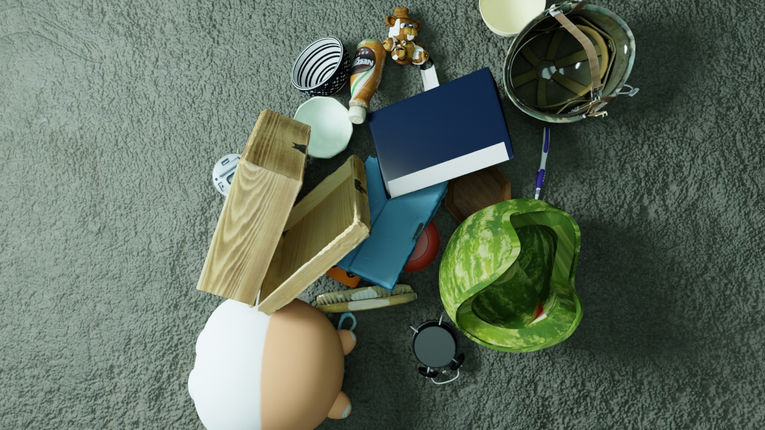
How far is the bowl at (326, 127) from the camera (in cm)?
105.9
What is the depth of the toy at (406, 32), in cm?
104.9
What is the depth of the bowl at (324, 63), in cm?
105.7
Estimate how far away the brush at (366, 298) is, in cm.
104.3
